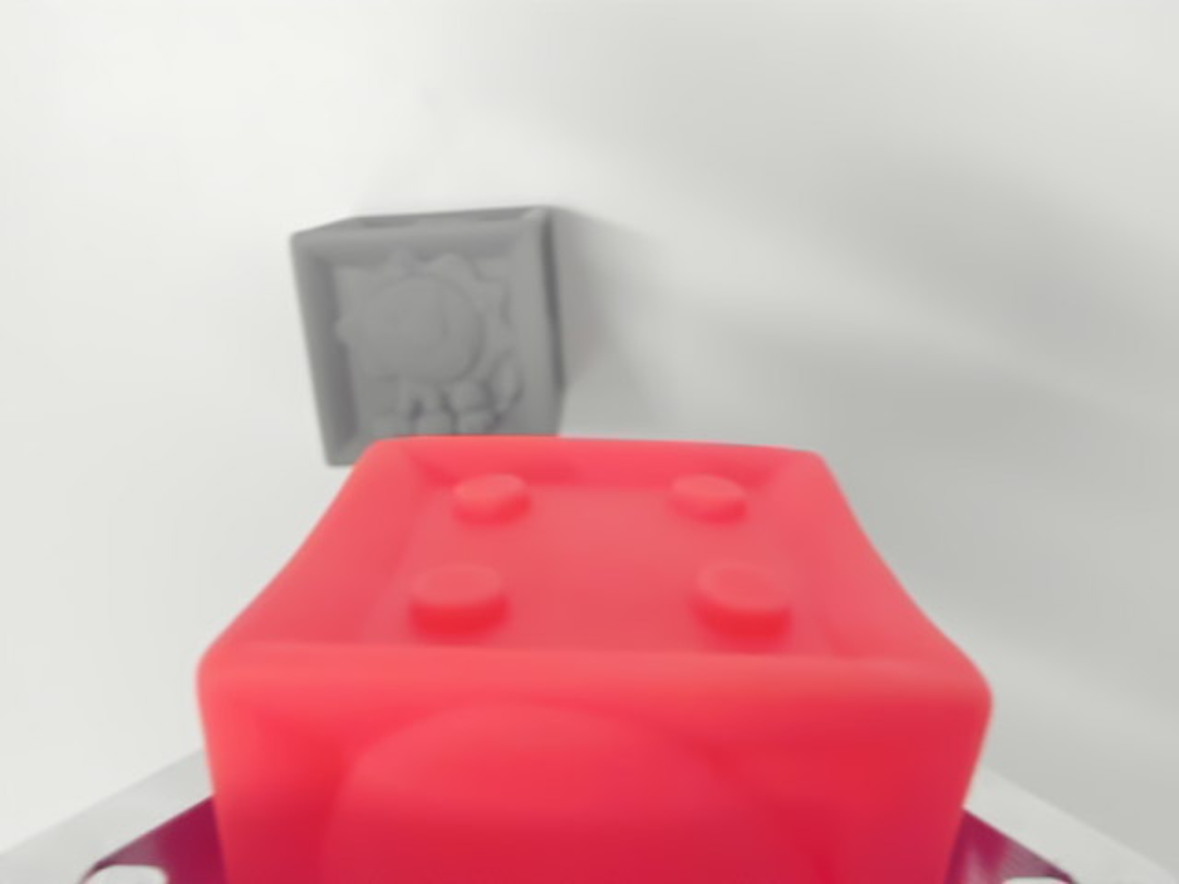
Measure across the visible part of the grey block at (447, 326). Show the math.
Real span ≈ 5.7 cm
Endpoints: (308, 347), (554, 310)
Span in pixels = √((554 − 308)² + (347 − 310)²) = 249 px
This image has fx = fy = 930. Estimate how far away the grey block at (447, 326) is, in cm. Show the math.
Distance from the camera = focal length × real span ÷ span in pixels = 930 × 5.7 ÷ 249 = 21.3 cm
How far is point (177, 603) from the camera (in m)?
0.290
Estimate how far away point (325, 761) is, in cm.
6.8
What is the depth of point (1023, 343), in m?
0.266
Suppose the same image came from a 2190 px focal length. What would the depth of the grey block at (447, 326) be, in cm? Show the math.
Distance from the camera = focal length × real span ÷ span in pixels = 2190 × 5.7 ÷ 249 = 50.1 cm
